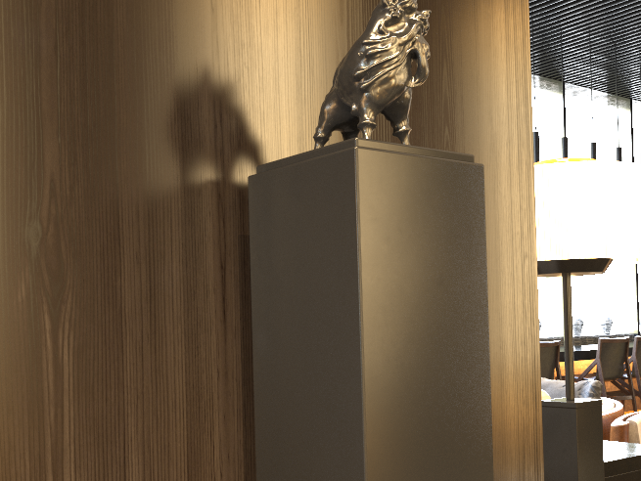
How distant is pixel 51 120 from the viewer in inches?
45.0

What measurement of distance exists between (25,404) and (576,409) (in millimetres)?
1288

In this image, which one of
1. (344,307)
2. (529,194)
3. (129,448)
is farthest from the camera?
(529,194)

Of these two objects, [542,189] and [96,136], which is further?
[542,189]

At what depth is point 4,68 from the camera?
111 centimetres

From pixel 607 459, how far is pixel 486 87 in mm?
1634

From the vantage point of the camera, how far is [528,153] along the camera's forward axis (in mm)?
1769

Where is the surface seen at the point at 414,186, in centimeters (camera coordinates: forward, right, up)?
(114, 12, 7)

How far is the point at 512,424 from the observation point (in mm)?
1665

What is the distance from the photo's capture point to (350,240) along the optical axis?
3.55 ft

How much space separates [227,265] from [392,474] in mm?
410

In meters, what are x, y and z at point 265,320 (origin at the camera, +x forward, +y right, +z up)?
(1.22, -0.08, -0.11)

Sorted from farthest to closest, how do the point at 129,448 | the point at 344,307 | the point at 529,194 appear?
the point at 529,194 → the point at 129,448 → the point at 344,307

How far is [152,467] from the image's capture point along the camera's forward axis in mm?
1178

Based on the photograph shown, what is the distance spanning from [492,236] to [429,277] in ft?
1.87

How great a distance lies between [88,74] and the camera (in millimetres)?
1184

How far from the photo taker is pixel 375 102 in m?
1.18

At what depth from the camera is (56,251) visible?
44.4 inches

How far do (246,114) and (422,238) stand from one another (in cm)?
37

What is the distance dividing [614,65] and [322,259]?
1001cm

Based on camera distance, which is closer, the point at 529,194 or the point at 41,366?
the point at 41,366

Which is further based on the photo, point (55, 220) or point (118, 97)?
point (118, 97)

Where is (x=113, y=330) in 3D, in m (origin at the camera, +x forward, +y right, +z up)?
(1.17, -0.28, -0.12)
